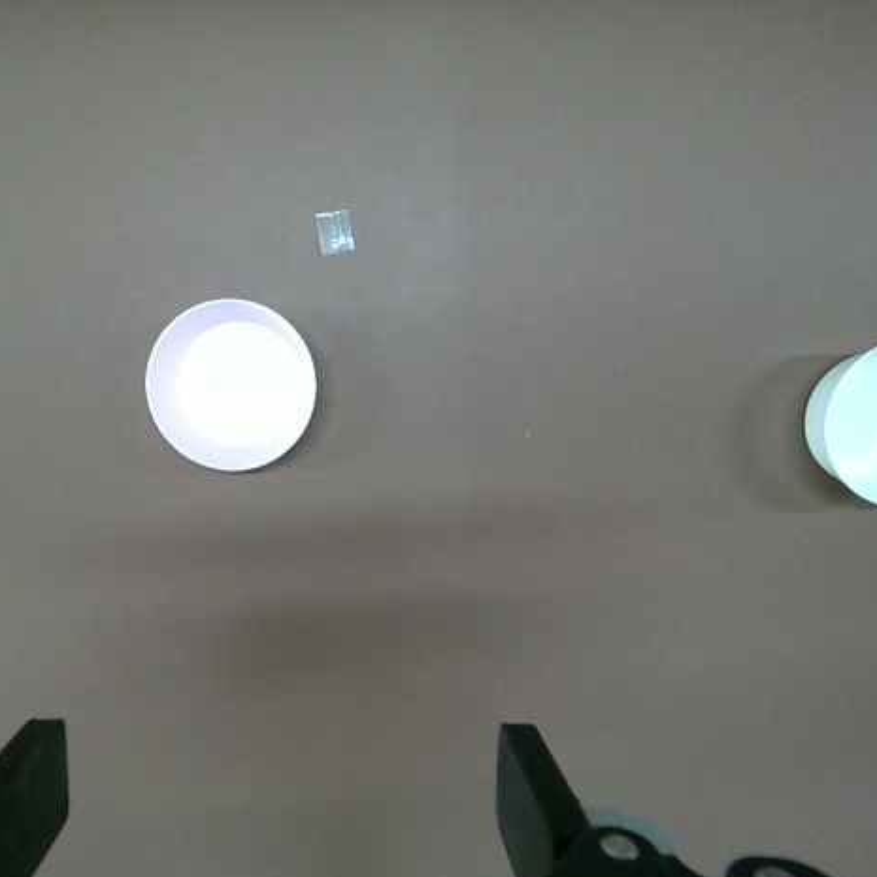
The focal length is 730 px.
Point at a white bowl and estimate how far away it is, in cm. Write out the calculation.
Position in the image: (872, 425)
Edge pixels: (866, 351), (866, 502)
Apparent size = 502 − 351 = 151 px
Physical size ≈ 10.5 cm
Distance = focal length × physical size / apparent size = 730 × 10.5 / 151 = 50.8 cm
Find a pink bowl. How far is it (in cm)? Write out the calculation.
Position in the image: (229, 383)
Edge pixels: (170, 323), (292, 446)
Apparent size = √((292 − 170)² + (446 − 323)²) = 173 px
Physical size ≈ 12.6 cm
Distance = focal length × physical size / apparent size = 730 × 12.6 / 173 = 53.2 cm
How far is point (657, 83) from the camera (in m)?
0.512
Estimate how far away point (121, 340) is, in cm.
54.9
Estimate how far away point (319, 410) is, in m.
0.551
